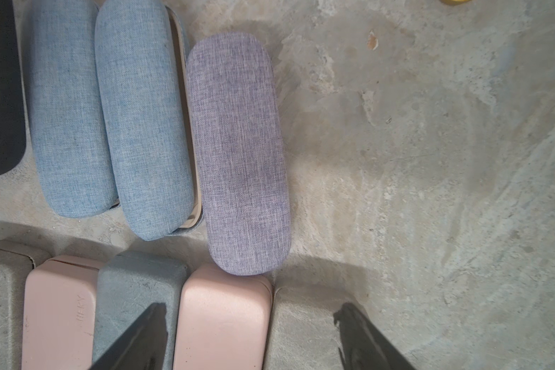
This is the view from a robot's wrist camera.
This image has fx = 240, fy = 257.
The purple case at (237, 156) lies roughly 9.0 centimeters from the fingertips.
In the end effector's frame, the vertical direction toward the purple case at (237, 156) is up.
